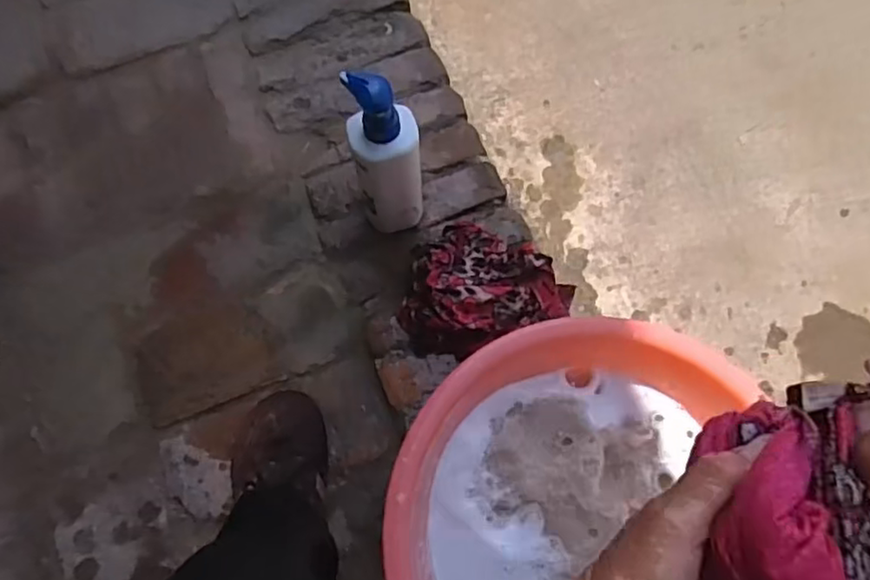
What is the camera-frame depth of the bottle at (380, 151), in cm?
68.8
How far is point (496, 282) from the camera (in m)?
0.693
